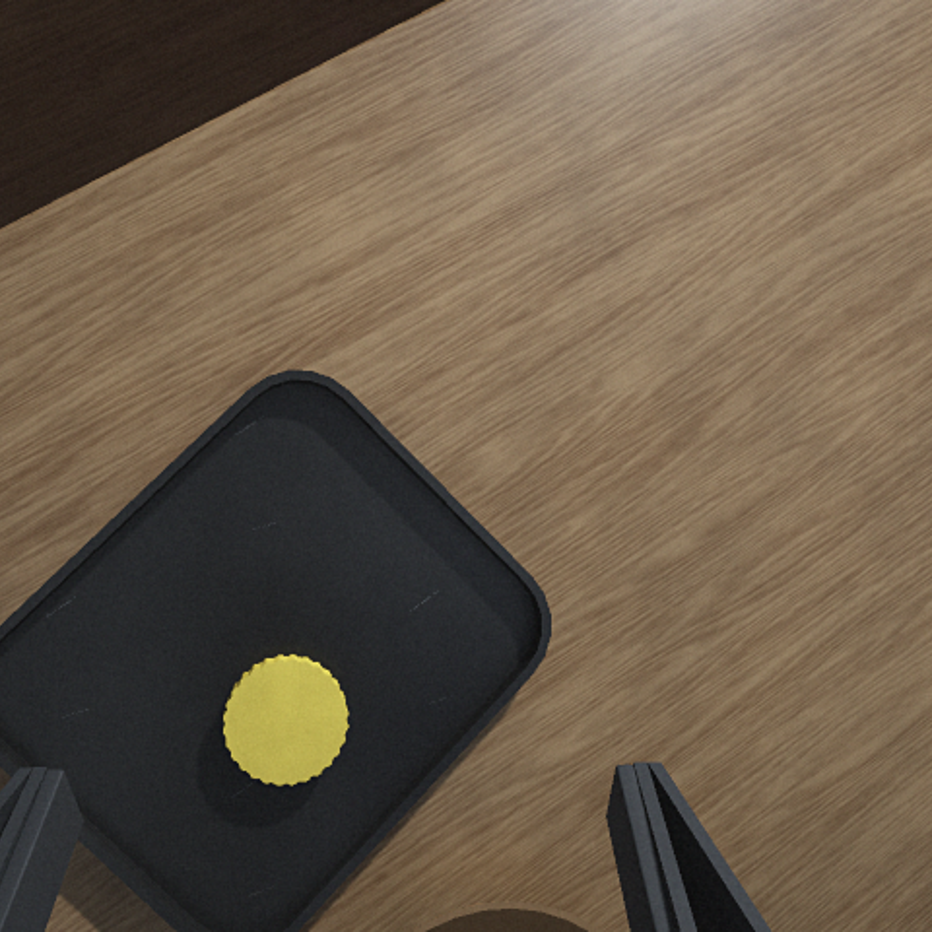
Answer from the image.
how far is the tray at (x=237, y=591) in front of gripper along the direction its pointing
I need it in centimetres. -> 22.0 centimeters
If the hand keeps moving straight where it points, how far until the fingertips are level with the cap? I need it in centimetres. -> 18.0 centimeters
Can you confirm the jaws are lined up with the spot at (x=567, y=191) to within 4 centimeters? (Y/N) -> N
